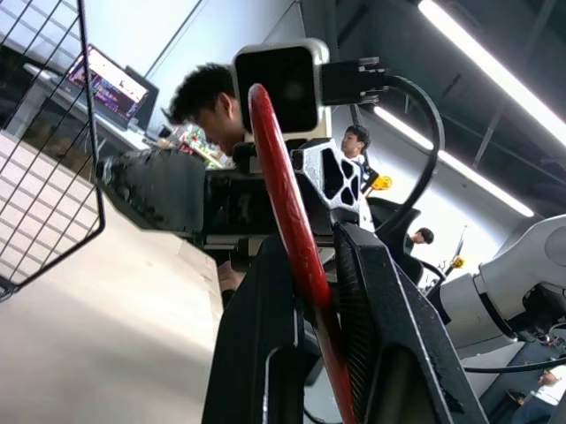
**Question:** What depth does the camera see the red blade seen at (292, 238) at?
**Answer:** 2.8 inches

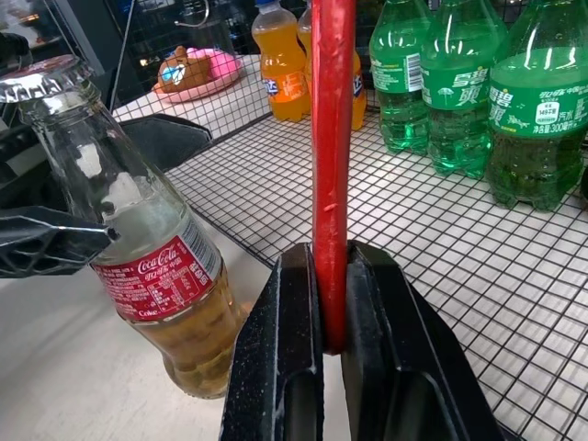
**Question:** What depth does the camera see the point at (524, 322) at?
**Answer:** 7.6 inches

